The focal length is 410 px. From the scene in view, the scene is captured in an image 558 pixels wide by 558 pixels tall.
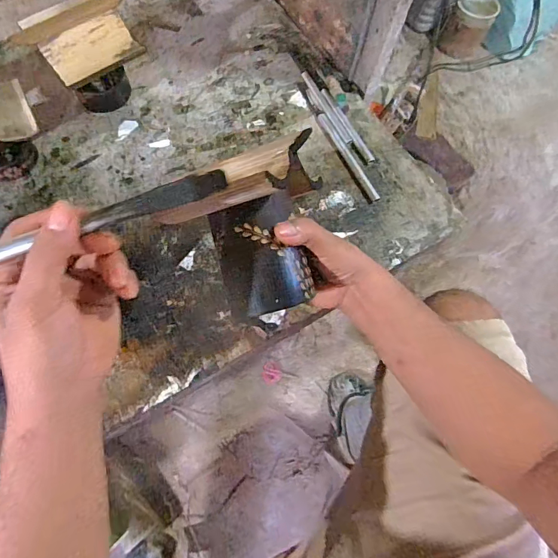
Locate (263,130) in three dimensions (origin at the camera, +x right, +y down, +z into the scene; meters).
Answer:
(-0.024, -0.230, 0.588)

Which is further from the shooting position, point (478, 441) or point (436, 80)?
point (436, 80)

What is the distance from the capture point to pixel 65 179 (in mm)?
546

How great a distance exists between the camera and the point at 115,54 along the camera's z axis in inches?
19.32

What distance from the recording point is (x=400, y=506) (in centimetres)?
47.8

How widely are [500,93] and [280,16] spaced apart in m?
0.564

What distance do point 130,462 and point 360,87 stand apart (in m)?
0.834

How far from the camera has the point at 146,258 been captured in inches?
20.45

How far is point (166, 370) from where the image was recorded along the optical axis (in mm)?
483

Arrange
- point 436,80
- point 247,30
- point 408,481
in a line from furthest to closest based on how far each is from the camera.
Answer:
point 436,80
point 247,30
point 408,481

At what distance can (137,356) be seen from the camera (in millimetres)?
485

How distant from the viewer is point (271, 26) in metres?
0.642

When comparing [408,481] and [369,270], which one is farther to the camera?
[408,481]

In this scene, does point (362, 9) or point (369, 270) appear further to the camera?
point (362, 9)

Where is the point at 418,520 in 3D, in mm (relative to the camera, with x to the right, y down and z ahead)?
(138, 230, 466)

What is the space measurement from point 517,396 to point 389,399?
0.484ft

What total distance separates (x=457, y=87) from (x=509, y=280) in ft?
1.521

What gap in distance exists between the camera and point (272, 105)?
23.71 inches

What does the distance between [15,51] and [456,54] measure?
36.21 inches

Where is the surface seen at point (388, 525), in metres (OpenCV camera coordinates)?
(0.111, 0.243, 0.482)

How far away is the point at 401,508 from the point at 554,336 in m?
0.814

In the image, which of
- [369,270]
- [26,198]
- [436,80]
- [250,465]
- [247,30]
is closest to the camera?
[369,270]

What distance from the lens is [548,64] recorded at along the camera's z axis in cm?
98.6
